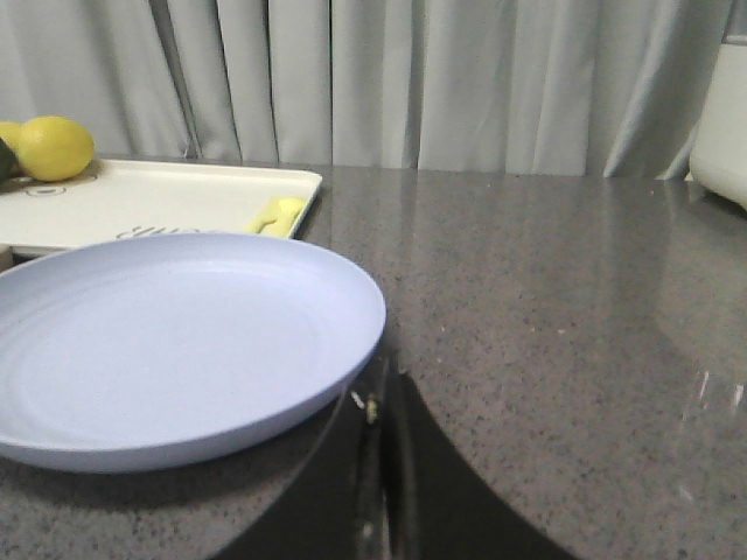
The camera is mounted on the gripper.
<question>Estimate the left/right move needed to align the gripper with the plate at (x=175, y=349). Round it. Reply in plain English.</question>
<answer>11 cm to the left, roughly.</answer>
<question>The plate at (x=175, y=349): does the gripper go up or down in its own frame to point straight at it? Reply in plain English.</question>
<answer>You'd move down.</answer>
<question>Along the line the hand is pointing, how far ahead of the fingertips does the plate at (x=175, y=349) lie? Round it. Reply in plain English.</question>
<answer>Around 18 cm forward.</answer>
